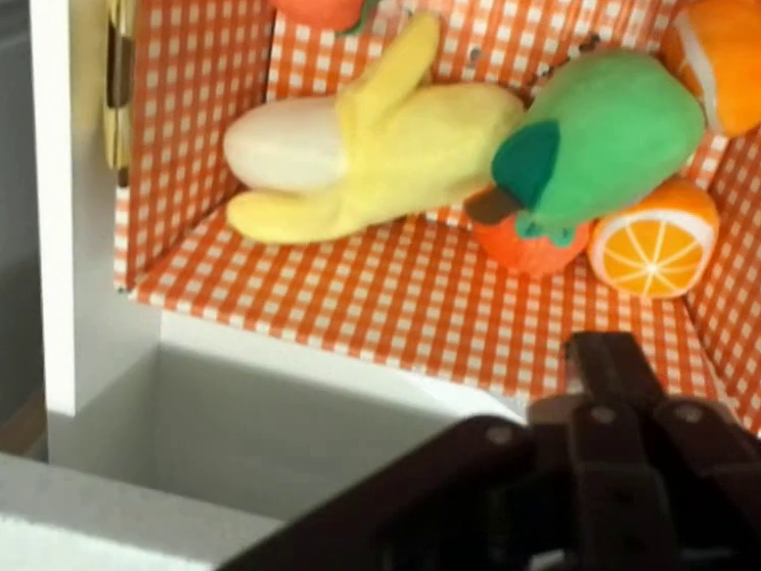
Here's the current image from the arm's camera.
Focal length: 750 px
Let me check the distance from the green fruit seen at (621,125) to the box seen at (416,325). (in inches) ~4.6 in.
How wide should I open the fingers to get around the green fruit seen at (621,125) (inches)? ~3.0 in.
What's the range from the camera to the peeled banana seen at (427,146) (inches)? ~12.0 in.
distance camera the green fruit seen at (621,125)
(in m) ~0.277 m.
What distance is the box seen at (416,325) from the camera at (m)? ~0.321 m.
